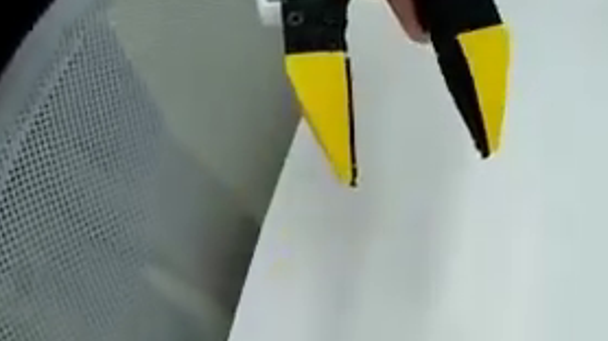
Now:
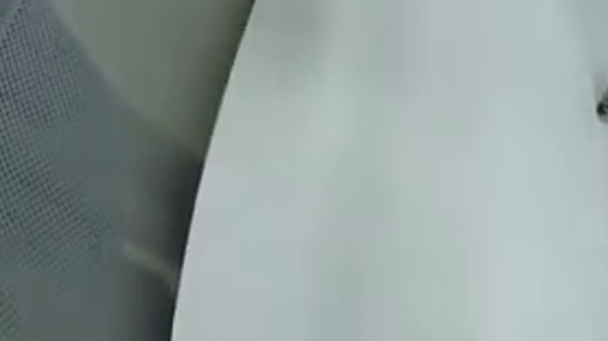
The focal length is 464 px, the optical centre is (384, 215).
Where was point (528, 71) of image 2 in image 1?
[588, 177]
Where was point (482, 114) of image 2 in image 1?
[540, 219]
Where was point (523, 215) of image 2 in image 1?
[567, 323]
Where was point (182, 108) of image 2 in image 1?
[241, 161]
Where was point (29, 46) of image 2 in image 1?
[95, 82]
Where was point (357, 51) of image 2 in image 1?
[426, 135]
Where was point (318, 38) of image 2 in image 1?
[388, 115]
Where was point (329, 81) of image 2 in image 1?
[395, 164]
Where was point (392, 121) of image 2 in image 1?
[454, 215]
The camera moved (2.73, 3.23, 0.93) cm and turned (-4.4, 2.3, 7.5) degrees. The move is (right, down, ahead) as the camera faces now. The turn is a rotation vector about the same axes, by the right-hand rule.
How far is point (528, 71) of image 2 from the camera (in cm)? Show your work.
Same point in image 1: (588, 177)
Lens distortion: too large to triangulate
Depth ≈ 30.7 cm
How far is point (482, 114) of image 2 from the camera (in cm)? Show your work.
Same point in image 1: (540, 219)
Lens distortion: small
Without the rotation = (540, 219) rotated by (4.4, -2.3, -7.5) degrees = (517, 165)
Shift in y = 165 − 114 = 51 px
Pixels from centre = 165 − 215 = -50 px
Depth = (focal length × move down − pixels from centre × move ahead) / shift = (464 × 3.23 − (-50) × 0.93) / 51 = (1498.72 − (-46.5)) / 51 = 1545.22 / 51 = 30.3 cm
